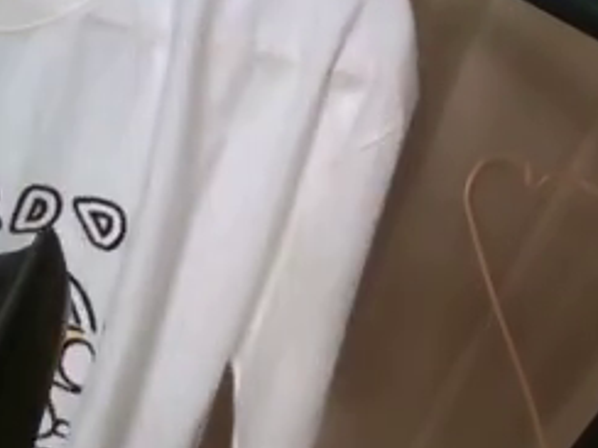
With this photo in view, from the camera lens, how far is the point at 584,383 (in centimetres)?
64.9

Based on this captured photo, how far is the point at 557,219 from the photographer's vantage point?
2.087 ft

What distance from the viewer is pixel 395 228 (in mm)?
712

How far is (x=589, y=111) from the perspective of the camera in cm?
59.0

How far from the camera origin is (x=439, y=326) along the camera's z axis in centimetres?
75.4

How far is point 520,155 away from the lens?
63.4 centimetres

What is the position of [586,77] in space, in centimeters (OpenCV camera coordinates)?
(20.8, -10.5, 58.4)

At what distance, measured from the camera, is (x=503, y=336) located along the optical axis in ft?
2.297

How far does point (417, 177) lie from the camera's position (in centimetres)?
67.8

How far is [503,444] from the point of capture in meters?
0.737

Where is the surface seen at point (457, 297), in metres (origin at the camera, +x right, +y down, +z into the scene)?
(0.145, 0.068, 0.725)

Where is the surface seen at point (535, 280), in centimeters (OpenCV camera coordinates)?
(20.0, 4.9, 66.9)
